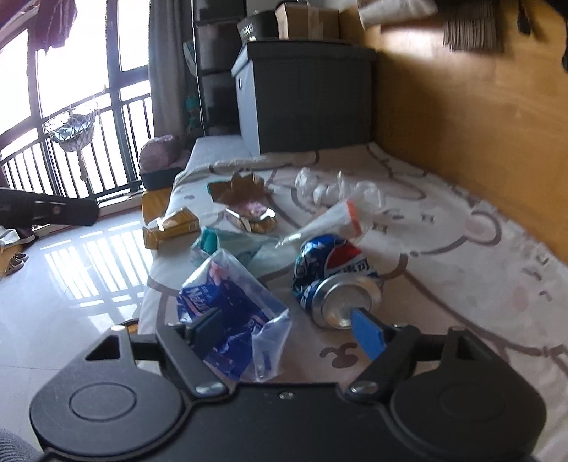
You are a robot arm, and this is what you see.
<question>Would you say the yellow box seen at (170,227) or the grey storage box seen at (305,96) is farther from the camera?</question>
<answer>the grey storage box</answer>
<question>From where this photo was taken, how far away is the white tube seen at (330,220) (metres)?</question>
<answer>0.322 m</answer>
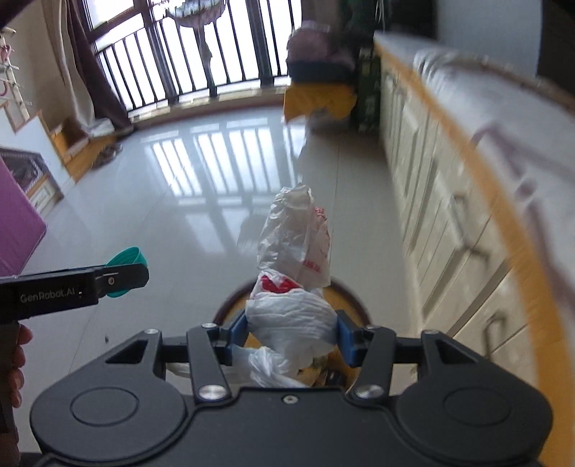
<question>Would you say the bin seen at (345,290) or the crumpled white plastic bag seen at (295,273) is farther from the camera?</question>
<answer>the bin</answer>
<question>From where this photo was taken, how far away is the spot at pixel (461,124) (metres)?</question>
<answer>0.197 m</answer>
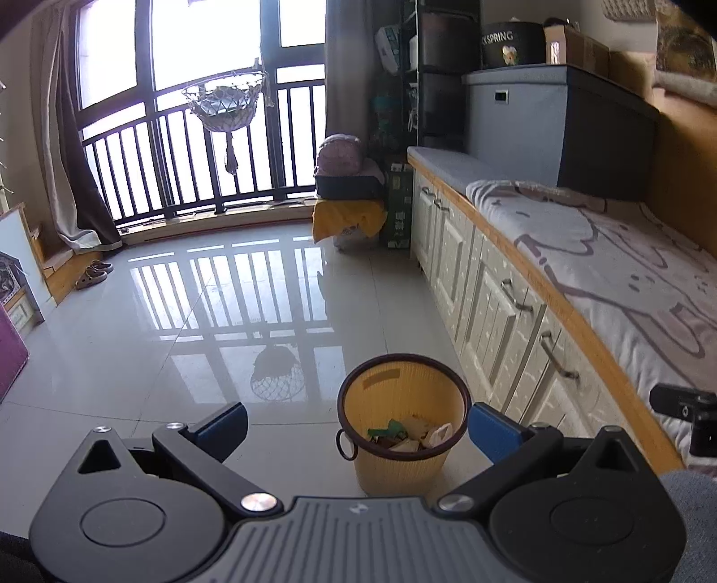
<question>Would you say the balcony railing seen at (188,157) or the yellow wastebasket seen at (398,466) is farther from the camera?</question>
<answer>the balcony railing</answer>
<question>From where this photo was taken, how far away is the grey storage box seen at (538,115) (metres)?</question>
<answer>0.663 m</answer>
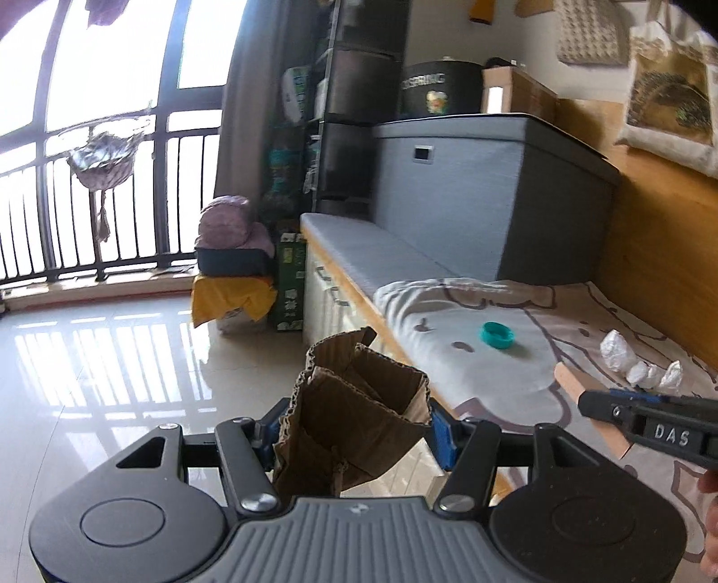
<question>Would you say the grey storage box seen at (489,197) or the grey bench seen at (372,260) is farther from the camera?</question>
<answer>the grey bench</answer>
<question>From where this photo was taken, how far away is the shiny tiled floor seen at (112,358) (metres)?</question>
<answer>1.134 m</answer>
